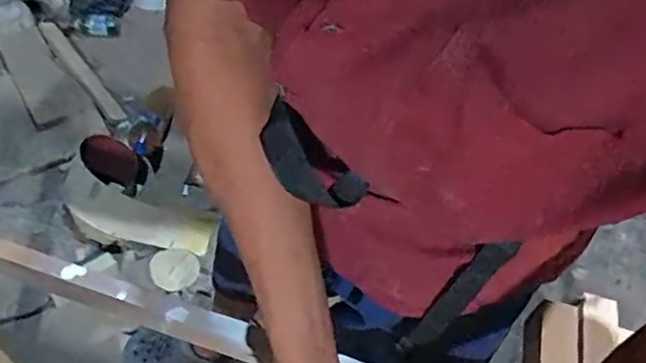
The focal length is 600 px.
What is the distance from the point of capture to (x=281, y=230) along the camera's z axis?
1.476 ft

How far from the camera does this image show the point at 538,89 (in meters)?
0.248

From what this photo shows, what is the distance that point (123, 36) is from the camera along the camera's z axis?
197.5 cm

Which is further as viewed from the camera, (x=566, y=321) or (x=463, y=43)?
(x=566, y=321)

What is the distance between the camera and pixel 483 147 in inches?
11.26

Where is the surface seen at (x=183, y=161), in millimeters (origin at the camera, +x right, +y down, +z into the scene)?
(-387, -56, 1664)

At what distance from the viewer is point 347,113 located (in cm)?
34.6

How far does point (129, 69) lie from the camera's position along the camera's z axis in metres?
1.942

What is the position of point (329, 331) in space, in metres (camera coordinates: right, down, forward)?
(0.005, 0.120, 0.480)

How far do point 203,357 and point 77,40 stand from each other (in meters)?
1.175

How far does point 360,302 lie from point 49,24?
1.704 m

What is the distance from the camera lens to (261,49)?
1.383 feet

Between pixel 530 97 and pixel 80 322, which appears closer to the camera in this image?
pixel 530 97

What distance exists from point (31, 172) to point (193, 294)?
58.7cm

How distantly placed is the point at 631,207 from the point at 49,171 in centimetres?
164.6

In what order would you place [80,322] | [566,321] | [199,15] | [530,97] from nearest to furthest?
1. [530,97]
2. [199,15]
3. [566,321]
4. [80,322]

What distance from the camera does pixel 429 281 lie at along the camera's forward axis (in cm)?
55.3

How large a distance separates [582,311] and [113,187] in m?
1.161

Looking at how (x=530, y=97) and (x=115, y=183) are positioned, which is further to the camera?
(x=115, y=183)

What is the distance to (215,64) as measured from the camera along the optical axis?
0.411 meters

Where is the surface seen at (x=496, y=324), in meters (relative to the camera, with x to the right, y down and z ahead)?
(0.186, 0.153, 0.646)

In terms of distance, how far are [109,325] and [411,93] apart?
1315 mm

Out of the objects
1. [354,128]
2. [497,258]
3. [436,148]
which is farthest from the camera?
[497,258]
